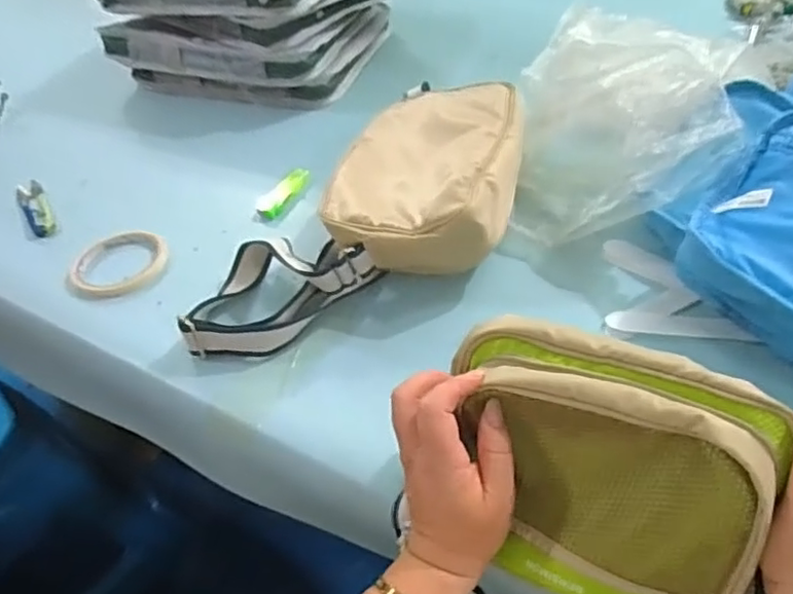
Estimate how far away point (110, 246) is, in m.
0.645
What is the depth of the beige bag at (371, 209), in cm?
60.3
